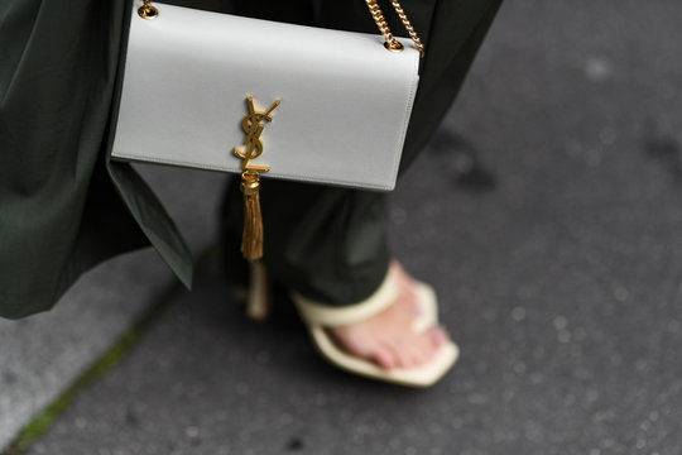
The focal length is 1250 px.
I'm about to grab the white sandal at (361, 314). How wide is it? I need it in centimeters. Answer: 10.8 centimeters
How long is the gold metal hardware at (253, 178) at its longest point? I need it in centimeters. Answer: 13.6 centimeters
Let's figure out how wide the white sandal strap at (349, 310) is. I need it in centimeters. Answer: 1.8 centimeters
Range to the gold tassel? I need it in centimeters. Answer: 107.8 centimeters
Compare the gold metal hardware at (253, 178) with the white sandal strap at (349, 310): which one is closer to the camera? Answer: the gold metal hardware
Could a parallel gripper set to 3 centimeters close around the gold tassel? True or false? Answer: true
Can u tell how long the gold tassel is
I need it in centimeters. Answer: 7.8 centimeters
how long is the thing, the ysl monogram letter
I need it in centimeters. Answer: 5.8 centimeters
